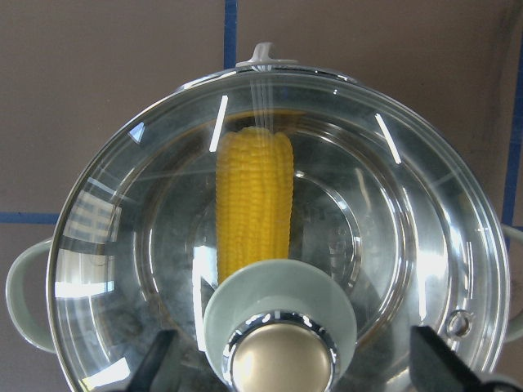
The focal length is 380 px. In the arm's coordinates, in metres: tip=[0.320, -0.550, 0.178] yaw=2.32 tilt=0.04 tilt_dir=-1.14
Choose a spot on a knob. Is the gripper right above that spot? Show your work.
Knob: at (282, 360)
Spot straight below the gripper: (292, 335)
Error right in the image: about -0.004 m
Error up in the image: about 0.000 m
Image right, in the arm's axes = (cos(yaw), sin(yaw)) = (cos(2.32), sin(2.32)) = (-0.681, 0.732)
Image up, in the arm's axes = (-sin(yaw), cos(yaw)) = (-0.732, -0.681)
Move = error right * image right + error up * image up = -0.004 * (-0.681, 0.732) + 0.000 * (-0.732, -0.681) = (0.003, -0.003) m
New position = tip + move = (0.320, -0.550) + (0.003, -0.003) = (0.323, -0.553) m
Length of the move = sqrt(0.003^2 + (-0.003)^2) = 0.004 m
Lined up (within 0.02 m)? 0.004 < 0.02, so yes
